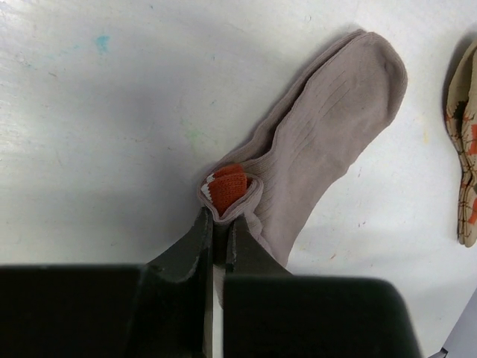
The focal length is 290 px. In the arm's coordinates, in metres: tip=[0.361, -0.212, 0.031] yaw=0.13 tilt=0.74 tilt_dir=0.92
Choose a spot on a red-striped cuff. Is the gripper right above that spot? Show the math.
Red-striped cuff: at (227, 186)
Where the gripper would land: (207, 199)
Offset right in the picture ≈ 0.000 m
Offset up in the picture ≈ 0.016 m
Picture right, in the arm's axes = (cos(yaw), sin(yaw)) = (cos(0.13), sin(0.13)) = (0.992, 0.130)
Picture up, in the arm's axes = (-sin(yaw), cos(yaw)) = (-0.130, 0.992)
Move = offset right × picture right + offset up × picture up = 0.000 × (0.992, 0.130) + 0.016 × (-0.130, 0.992) = (-0.002, 0.016) m
New position = tip + move = (0.361, -0.212) + (-0.002, 0.016) = (0.359, -0.196) m
Length of the move = √((-0.002)² + 0.016²) = 0.016 m
Lined up (within 0.02 m)? 0.016 < 0.02, so yes
